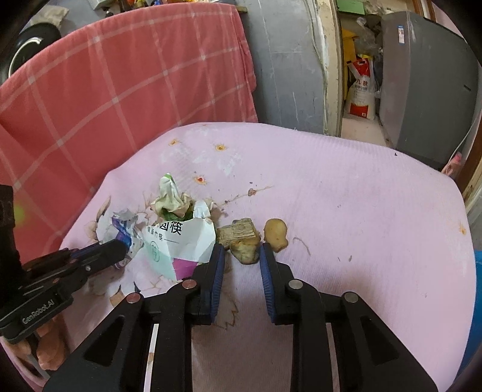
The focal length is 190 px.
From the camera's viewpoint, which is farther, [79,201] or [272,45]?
[272,45]

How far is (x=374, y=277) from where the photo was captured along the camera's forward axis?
0.082 metres

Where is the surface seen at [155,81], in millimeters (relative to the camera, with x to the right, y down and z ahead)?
(-139, -200, 239)

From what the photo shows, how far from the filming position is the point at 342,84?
0.443 m

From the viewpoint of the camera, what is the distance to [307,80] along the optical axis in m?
0.446

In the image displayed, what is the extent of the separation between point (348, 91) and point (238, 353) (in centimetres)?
157.6

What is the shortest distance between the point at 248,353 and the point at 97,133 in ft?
0.996

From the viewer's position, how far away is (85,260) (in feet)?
0.320

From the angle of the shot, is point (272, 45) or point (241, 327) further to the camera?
point (272, 45)

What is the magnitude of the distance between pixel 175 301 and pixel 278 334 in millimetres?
56

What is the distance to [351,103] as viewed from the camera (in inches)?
42.03

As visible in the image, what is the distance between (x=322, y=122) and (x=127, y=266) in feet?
2.073

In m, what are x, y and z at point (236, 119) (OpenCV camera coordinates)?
(-0.007, -0.218, 0.460)

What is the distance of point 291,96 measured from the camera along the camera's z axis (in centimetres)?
51.1

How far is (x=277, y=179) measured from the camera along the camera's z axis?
15.9 centimetres

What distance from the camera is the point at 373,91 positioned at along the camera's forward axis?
908 mm

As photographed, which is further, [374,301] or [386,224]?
[386,224]
